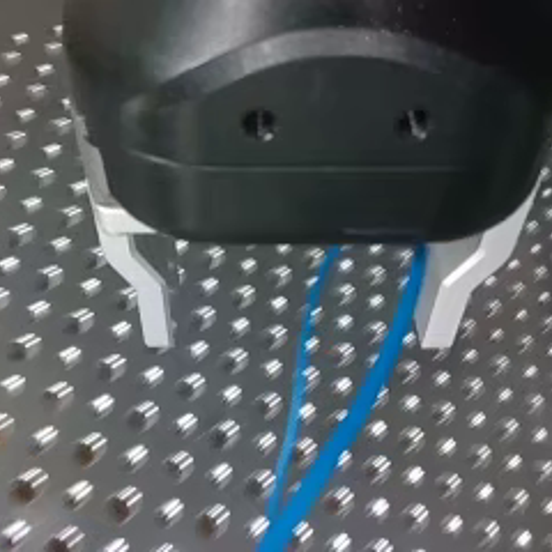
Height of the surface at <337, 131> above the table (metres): 0.162
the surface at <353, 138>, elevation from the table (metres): 0.161
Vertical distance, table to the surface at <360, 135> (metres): 0.162
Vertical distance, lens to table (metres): 0.211
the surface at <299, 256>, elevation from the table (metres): 0.000
